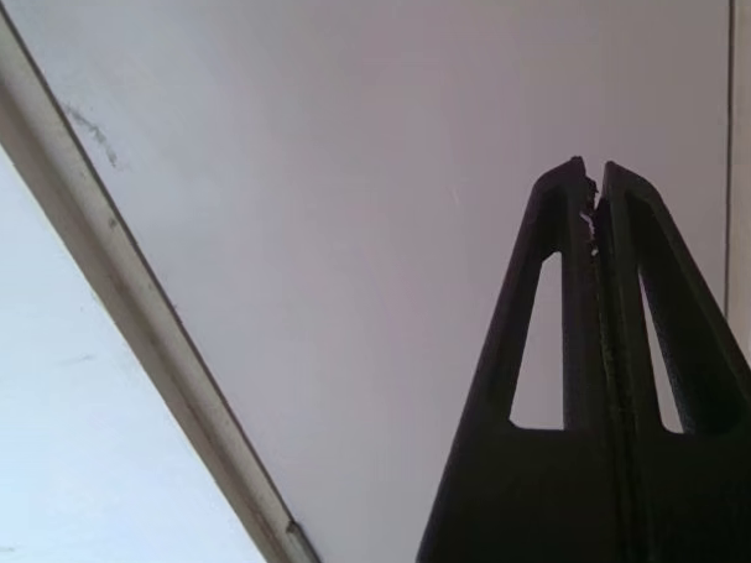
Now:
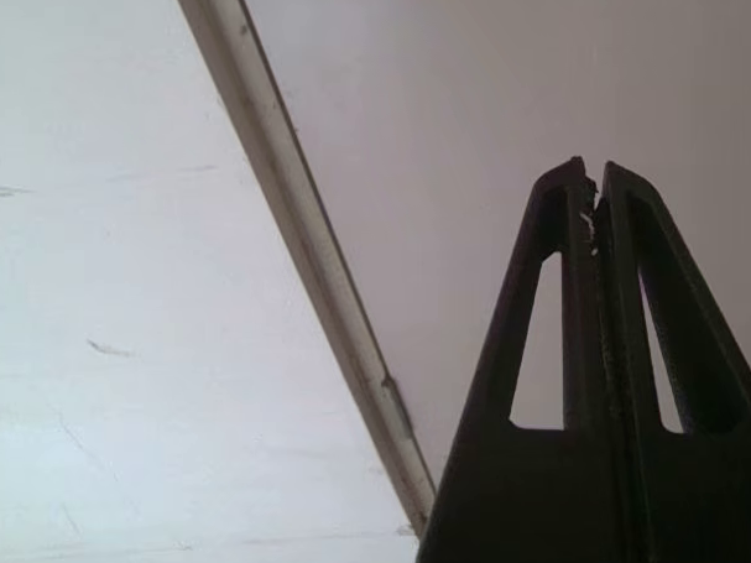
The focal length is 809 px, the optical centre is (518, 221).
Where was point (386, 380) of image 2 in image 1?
[291, 525]
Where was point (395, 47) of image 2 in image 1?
[266, 220]
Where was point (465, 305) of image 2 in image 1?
[362, 440]
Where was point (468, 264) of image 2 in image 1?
[360, 403]
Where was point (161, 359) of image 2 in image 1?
[48, 546]
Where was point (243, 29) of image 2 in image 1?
[111, 222]
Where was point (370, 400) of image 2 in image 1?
[276, 548]
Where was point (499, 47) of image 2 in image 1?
[367, 208]
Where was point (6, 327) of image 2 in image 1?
out of view
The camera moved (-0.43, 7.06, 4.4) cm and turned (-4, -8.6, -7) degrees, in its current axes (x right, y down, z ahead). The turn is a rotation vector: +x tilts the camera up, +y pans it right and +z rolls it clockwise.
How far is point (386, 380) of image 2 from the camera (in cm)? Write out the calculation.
Same point in image 1: (291, 525)
Lens distortion: small
Without the rotation = (291, 525) rotated by (4, 8.6, 7) degrees = (391, 433)
Parallax in y = 433 - 380 = 53 px
Pixels from centre = 433 - 221 = 212 px
Depth = (focal length * move down - pixels from centre * move ahead) / parallax = (809 * 7.06 - 212 * 4.4) / 53 = (5711.54 - 932.8) / 53 = 4778.74 / 53 = 90.2 cm
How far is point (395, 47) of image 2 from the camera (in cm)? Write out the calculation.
Same point in image 1: (266, 220)
Lens distortion: small
Without the rotation = (266, 220) rotated by (4, 8.6, 7) degrees = (399, 142)
Parallax in y = 142 - 47 = 95 px
Pixels from centre = 142 - 221 = -79 px
Depth = (focal length * move down - pixels from centre * move ahead) / parallax = (809 * 7.06 - (-79) * 4.4) / 95 = (5711.54 - (-347.6)) / 95 = 6059.14 / 95 = 63.8 cm
